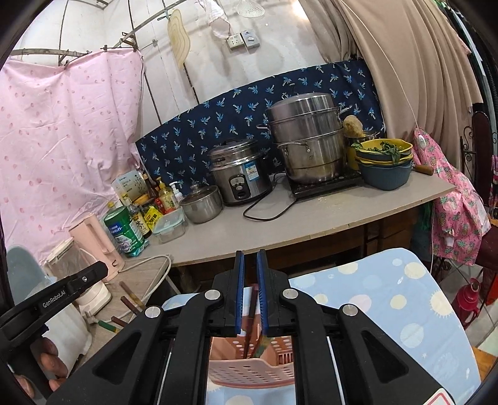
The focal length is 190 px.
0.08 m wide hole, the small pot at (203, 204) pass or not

No

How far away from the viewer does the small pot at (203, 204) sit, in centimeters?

79.2 cm

